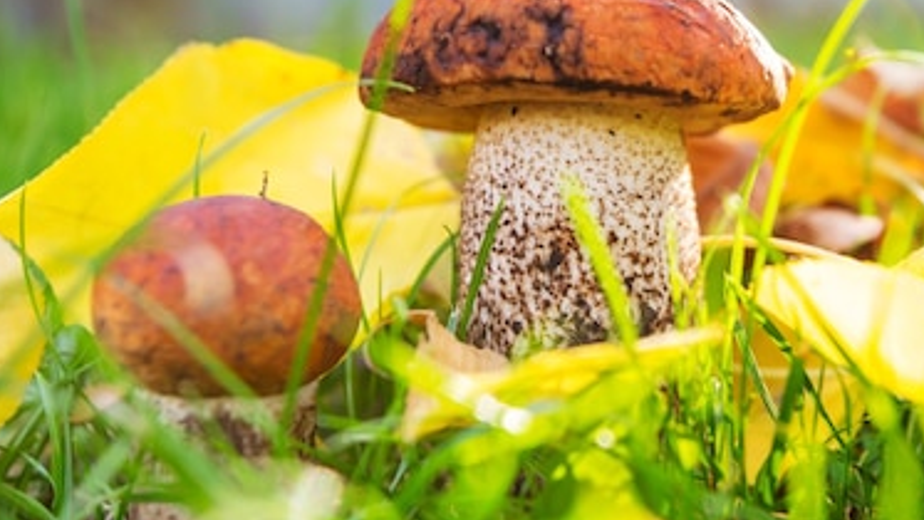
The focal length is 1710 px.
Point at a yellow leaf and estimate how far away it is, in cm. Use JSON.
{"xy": [236, 154], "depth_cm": 39.8}
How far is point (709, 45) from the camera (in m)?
0.35
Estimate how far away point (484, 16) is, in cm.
35.0
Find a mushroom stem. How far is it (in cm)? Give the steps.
Location: (543, 229)
Endpoints: (484, 345), (652, 115)
Apparent size = √((652 − 484)² + (345 − 115)²) = 285 px
Actual size ≈ 6.3 cm
Distance from the camera = focal length × actual size ÷ apparent size = 1710 × 6.3 ÷ 285 = 37.8 cm
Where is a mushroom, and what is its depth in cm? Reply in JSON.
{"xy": [573, 115], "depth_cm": 37.2}
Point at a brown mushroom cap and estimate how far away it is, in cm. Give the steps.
Location: (573, 35)
Endpoints: (380, 30), (786, 65)
Apparent size = √((786 − 380)² + (65 − 30)²) = 408 px
Actual size ≈ 8.4 cm
Distance from the camera = focal length × actual size ÷ apparent size = 1710 × 8.4 ÷ 408 = 35.2 cm
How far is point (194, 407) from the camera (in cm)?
30.8
